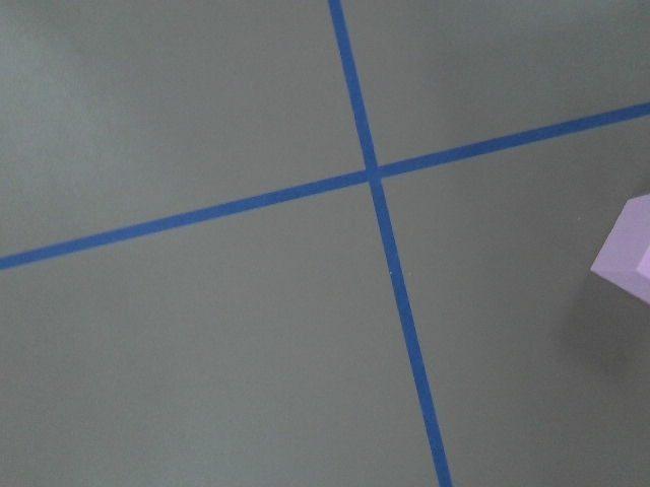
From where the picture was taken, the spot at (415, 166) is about 378mm away.
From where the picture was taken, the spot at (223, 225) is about 383mm away.
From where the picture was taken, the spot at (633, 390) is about 362mm away.
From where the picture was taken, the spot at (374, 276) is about 376mm away.
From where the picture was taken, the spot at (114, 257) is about 387mm away.
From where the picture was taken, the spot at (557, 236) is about 370mm away.
